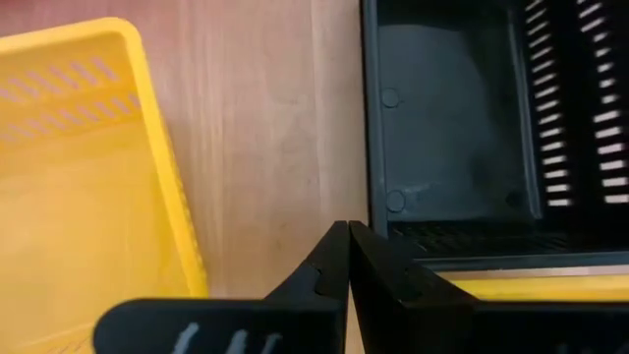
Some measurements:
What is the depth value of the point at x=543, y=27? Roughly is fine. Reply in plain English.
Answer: From where the picture was taken, the point at x=543, y=27 is about 16cm away.
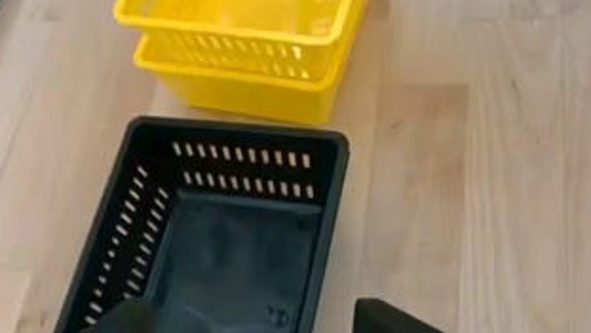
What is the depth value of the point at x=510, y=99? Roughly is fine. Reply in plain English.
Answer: From where the picture was taken, the point at x=510, y=99 is about 36cm away.
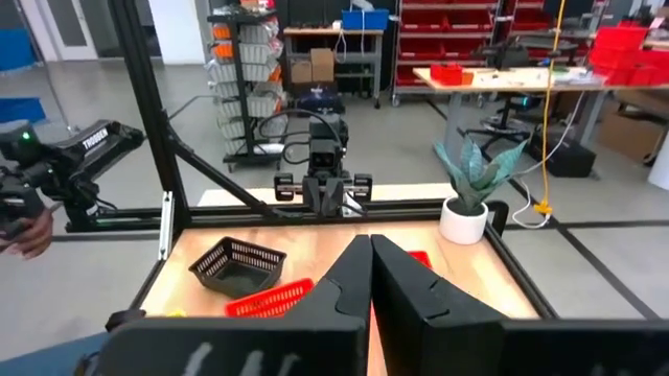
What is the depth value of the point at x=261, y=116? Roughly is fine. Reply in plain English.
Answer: From where the picture was taken, the point at x=261, y=116 is about 280cm away.
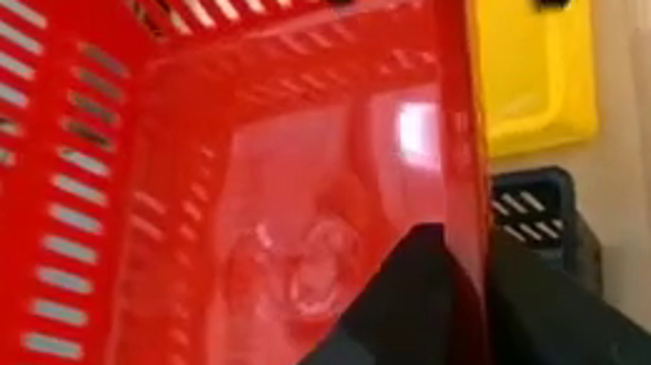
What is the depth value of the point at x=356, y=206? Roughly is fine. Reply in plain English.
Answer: From where the picture was taken, the point at x=356, y=206 is about 17cm away.
